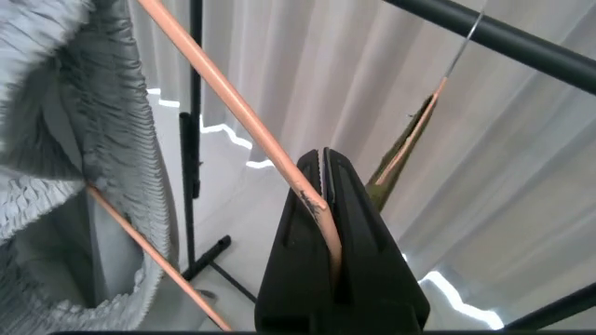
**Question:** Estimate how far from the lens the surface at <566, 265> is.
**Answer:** I'd say 100.3 centimeters.

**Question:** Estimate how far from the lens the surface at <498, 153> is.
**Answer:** I'd say 95.5 centimeters.

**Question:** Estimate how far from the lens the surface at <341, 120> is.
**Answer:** I'd say 127.5 centimeters.

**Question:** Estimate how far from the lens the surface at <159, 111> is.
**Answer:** I'd say 179.3 centimeters.

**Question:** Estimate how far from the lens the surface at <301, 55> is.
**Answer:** I'd say 123.4 centimeters.

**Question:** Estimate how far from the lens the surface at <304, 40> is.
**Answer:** I'd say 119.2 centimeters.

